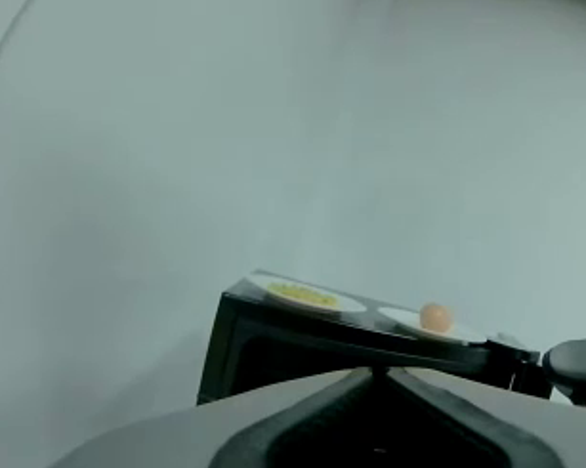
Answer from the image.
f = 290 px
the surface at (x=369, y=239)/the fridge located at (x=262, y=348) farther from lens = surface at (x=369, y=239)
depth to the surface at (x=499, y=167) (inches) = 33
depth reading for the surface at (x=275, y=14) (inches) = 30
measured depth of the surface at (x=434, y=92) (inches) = 39
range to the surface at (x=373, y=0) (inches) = 45
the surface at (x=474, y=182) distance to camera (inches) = 35
